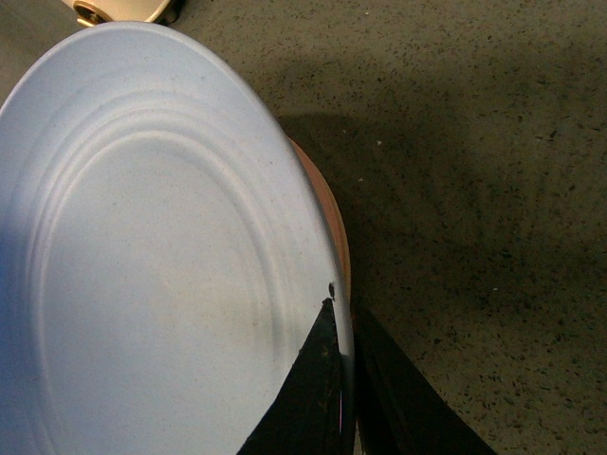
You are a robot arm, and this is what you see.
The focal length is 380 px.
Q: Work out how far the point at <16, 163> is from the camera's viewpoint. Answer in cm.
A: 16.7
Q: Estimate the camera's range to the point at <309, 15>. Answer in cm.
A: 28.8
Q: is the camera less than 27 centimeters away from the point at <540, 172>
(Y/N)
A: Y
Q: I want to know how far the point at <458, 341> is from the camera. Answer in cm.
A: 18.0
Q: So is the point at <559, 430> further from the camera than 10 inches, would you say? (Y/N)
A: N
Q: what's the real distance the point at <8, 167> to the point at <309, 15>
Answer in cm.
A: 22.8
